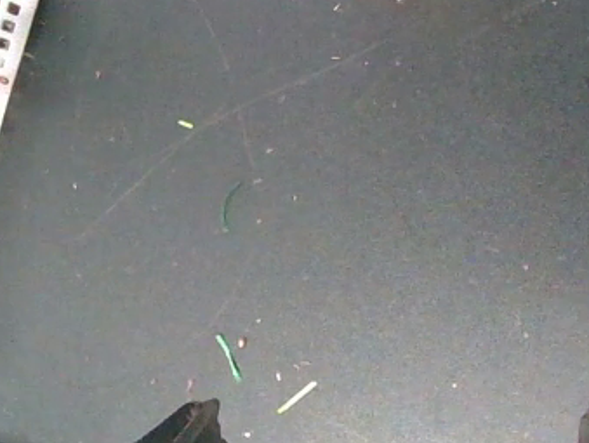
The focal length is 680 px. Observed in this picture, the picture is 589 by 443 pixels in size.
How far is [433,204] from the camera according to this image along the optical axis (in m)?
0.250

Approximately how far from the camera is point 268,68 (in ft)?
1.016

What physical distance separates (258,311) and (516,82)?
5.65 inches

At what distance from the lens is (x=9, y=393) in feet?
1.327

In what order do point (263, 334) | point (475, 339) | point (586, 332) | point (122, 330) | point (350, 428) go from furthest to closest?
point (122, 330)
point (263, 334)
point (350, 428)
point (475, 339)
point (586, 332)

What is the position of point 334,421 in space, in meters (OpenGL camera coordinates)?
(0.016, -0.077, -0.267)

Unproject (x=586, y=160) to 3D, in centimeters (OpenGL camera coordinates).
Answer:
(9.7, 2.0, -21.5)

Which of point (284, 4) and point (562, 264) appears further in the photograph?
point (284, 4)

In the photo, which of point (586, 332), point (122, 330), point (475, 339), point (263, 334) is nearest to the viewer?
point (586, 332)

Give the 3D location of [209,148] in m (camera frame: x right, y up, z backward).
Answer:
(-0.039, 0.035, -0.327)

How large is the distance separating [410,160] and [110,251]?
7.00 inches

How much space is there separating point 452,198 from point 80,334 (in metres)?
0.219

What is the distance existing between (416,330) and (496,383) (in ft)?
0.116

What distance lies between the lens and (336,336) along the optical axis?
27.1 cm

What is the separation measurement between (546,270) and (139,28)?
0.834ft

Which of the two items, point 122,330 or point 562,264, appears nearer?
point 562,264

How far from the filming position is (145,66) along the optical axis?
1.196ft

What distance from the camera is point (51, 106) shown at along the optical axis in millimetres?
414

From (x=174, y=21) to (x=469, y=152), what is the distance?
18.5 centimetres

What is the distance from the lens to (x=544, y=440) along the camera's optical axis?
21.4cm

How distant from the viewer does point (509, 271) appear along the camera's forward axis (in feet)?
0.747

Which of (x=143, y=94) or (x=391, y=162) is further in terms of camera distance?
(x=143, y=94)

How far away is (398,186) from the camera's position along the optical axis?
26.0 centimetres
